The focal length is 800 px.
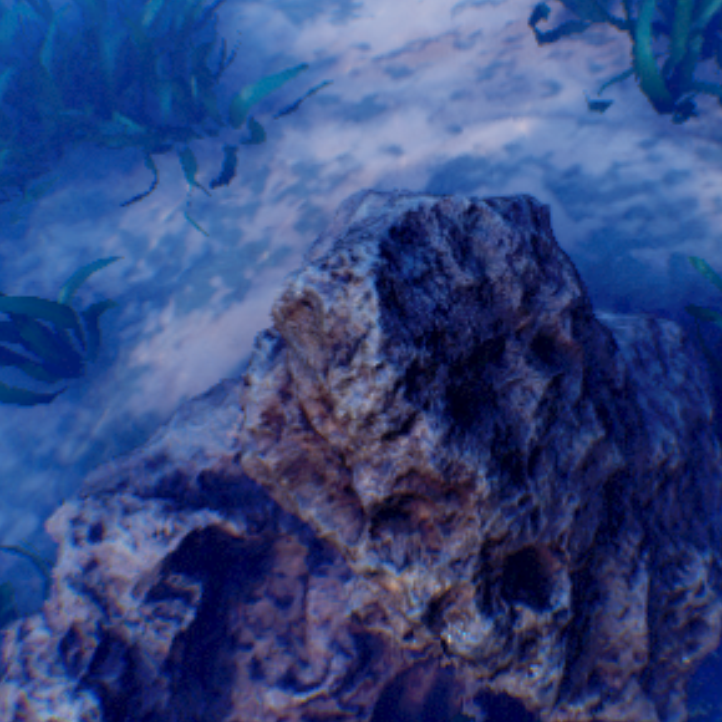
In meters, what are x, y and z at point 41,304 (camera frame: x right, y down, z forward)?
(-1.74, -0.34, 4.66)

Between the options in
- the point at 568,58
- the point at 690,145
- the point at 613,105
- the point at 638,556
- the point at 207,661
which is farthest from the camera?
the point at 568,58

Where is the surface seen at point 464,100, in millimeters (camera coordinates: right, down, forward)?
(784, -1935, 5673)

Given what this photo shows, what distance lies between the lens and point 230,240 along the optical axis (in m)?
5.76

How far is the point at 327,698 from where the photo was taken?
148 inches

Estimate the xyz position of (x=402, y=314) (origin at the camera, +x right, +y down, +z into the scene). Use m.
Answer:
(0.14, -0.15, 2.42)

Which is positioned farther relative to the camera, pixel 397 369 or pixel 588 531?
pixel 588 531

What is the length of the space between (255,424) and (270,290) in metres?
2.67

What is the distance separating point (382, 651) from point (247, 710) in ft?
2.19

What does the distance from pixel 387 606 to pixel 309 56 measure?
4958 mm

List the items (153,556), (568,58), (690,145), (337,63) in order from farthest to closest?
(337,63) > (568,58) > (690,145) > (153,556)

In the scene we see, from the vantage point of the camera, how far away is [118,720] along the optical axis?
11.7ft

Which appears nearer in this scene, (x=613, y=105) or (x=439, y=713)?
(x=439, y=713)

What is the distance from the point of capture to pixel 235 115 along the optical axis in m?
6.18

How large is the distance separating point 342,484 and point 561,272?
42.4 inches

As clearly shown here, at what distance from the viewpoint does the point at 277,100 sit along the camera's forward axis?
6.40 m

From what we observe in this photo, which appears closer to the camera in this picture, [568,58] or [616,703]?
[616,703]

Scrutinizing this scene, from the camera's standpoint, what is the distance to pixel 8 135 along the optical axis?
20.5ft

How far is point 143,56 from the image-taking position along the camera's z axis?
5.89 m

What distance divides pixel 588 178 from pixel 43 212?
13.4 feet

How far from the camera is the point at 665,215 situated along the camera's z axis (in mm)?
4633

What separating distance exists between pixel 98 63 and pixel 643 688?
5.70 m

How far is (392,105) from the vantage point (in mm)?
5949
